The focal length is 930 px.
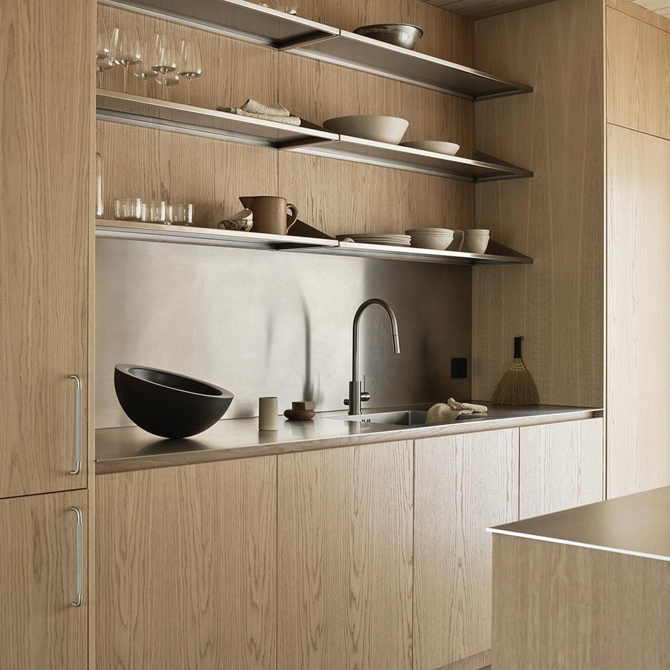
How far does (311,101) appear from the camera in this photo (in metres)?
3.55

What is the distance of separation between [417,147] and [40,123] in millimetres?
1901

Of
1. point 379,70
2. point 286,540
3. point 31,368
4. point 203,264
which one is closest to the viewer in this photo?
point 31,368

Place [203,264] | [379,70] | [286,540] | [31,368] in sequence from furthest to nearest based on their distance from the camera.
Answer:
[379,70] → [203,264] → [286,540] → [31,368]

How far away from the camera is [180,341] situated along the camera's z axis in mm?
3135

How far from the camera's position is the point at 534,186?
4094 millimetres

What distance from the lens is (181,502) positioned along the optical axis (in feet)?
7.84

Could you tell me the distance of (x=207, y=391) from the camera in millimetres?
2887

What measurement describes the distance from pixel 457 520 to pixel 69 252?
1.70 metres

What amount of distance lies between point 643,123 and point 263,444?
249 cm

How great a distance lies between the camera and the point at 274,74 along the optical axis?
3.41 meters

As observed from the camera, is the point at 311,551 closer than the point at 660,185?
Yes

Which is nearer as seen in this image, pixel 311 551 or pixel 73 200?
pixel 73 200

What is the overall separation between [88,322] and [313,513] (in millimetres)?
932

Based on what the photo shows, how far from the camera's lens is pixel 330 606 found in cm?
278

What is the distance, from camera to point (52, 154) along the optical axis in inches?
82.9

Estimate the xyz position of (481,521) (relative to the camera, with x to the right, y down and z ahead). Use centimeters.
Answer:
(52, 67, 331)

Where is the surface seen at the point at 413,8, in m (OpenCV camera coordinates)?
(0.34, -1.39, 3.96)

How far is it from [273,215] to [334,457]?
0.84 m

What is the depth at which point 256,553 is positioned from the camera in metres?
2.56

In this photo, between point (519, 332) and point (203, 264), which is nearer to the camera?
point (203, 264)

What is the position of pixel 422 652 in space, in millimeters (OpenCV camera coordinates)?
(292, 1057, 3092)

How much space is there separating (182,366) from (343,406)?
2.65 feet
